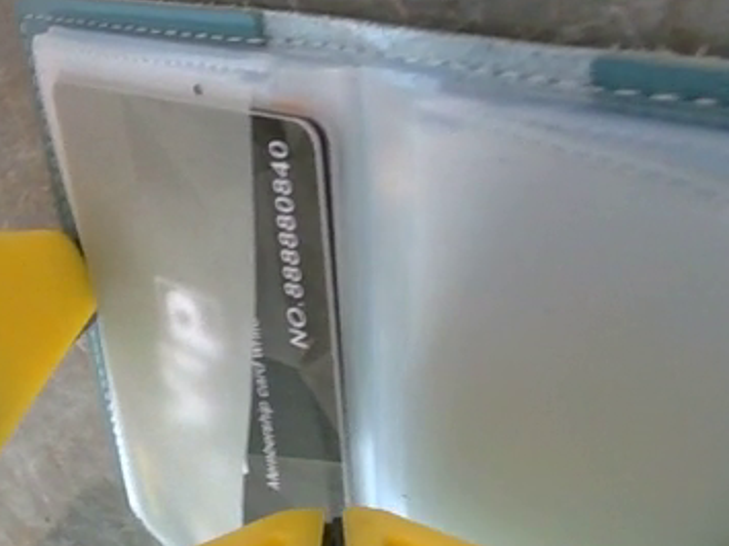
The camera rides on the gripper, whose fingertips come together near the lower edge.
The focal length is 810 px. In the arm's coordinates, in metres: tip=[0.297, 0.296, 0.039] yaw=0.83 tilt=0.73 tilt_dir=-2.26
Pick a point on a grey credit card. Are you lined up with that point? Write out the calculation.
Grey credit card: pixel (296, 421)
Spot straight below the gripper: (410, 479)
Gap right in the image ~ -0.016 m
Gap up in the image ~ 0.003 m
Image right, in the arm's axes = (cos(yaw), sin(yaw)) = (cos(0.83), sin(0.83)) = (0.675, 0.738)
Image up, in the arm's axes = (-sin(yaw), cos(yaw)) = (-0.738, 0.675)
Move = gap right * image right + gap up * image up = -0.016 * (0.675, 0.738) + 0.003 * (-0.738, 0.675) = (-0.013, -0.010) m
Target = tip + move = (0.297, 0.296) + (-0.013, -0.010) = (0.284, 0.286) m
Length of the move = sqrt((-0.013)**2 + (-0.010)**2) = 0.016 m
Lined up (within 0.02 m)? 0.016 < 0.02, so yes
